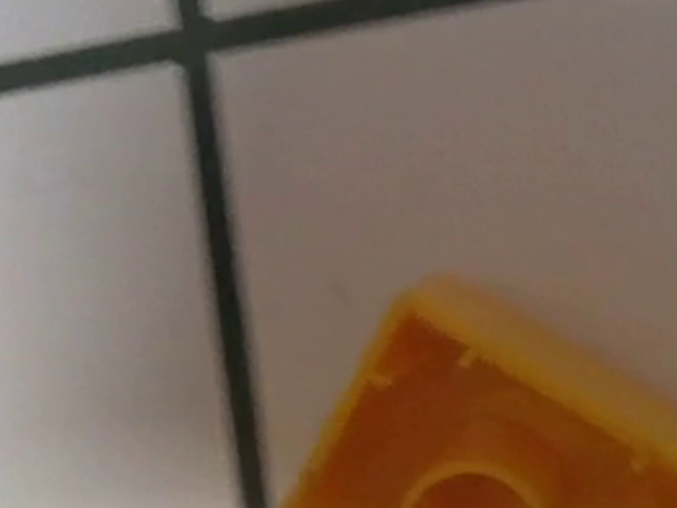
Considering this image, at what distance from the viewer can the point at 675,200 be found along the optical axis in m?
0.102

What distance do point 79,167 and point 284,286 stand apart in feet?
0.095

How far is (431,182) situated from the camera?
109 mm

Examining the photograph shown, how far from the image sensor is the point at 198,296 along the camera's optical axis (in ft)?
0.385

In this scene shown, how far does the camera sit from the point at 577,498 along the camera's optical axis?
8.9 centimetres

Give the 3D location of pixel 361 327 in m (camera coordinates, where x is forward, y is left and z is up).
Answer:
(0.112, -0.002, -0.008)

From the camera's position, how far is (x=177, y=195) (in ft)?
0.384

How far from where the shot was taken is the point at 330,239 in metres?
0.112

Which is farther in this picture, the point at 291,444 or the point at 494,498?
the point at 291,444

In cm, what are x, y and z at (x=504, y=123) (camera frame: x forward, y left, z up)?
(10.6, -1.7, 1.4)

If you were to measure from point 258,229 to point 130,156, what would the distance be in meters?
0.018

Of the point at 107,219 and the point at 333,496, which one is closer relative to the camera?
the point at 333,496

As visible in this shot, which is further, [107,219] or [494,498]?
[107,219]

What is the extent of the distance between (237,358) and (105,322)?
0.056ft

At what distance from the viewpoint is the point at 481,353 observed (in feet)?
0.300

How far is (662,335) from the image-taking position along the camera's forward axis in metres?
0.104

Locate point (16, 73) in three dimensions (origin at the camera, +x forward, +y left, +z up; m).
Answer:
(0.122, 0.039, 0.022)

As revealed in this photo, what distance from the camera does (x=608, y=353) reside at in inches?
4.14

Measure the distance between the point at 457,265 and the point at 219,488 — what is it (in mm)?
38

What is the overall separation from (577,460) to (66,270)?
0.064 m

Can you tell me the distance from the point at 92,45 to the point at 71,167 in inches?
0.57
